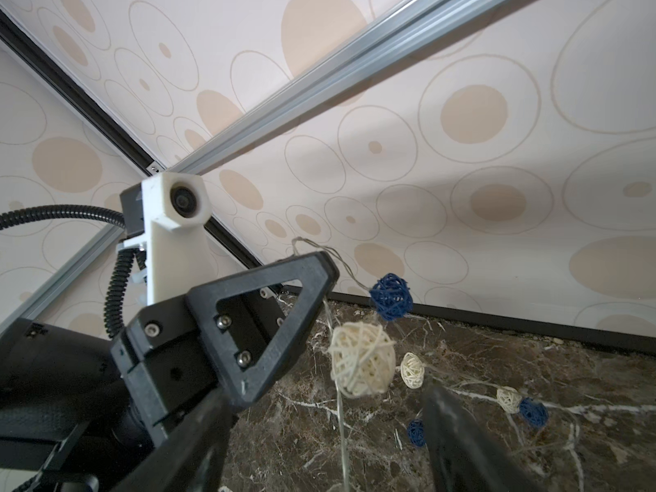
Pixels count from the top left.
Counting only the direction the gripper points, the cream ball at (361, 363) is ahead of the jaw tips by 2 centimetres.
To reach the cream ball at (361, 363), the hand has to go right.
